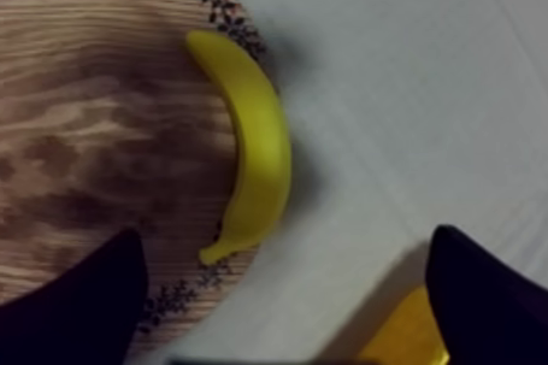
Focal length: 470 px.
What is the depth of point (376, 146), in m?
0.348
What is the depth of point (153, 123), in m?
0.298
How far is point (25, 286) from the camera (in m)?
0.260
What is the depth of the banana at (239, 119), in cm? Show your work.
True span: about 12.9 cm
Edges: (235, 43), (247, 249)
Span in pixels = sqrt((247 - 235)^2 + (249 - 43)^2) = 206 px
Depth = focal length * true span / span in pixels = 470 * 12.9 / 206 = 29.4 cm
